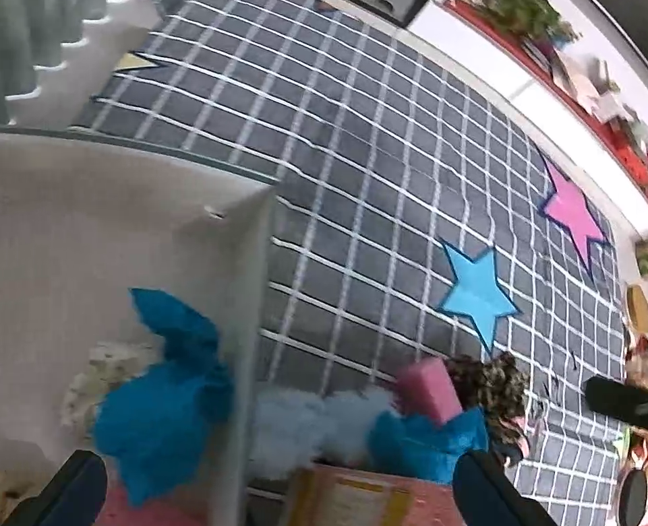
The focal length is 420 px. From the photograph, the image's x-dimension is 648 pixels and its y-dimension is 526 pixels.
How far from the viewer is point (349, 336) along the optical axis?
335 millimetres

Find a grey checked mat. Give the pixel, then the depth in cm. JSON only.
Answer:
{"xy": [357, 133], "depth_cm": 42.7}

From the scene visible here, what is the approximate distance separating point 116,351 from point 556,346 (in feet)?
1.61

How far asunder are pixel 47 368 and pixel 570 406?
565mm

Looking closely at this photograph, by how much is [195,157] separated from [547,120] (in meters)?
1.92

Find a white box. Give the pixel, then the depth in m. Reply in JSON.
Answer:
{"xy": [34, 214], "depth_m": 0.251}

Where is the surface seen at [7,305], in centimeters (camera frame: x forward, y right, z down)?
(22.3, -21.7, 2.0)

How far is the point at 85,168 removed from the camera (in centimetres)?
22.6

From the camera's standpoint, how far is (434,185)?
0.45 meters

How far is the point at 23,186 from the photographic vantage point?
23.3cm

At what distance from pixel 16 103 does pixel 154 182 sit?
37.40 inches

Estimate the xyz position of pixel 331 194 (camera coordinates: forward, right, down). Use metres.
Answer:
(0.381, 0.007, -0.064)

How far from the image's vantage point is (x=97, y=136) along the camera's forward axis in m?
0.21

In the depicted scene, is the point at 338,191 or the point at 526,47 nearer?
the point at 338,191

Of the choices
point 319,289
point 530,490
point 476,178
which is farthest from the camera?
point 476,178

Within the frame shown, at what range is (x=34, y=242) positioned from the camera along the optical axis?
0.807 ft

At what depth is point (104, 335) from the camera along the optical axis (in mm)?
250

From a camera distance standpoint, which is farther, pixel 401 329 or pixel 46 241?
pixel 401 329

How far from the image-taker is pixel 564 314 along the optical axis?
0.49 meters
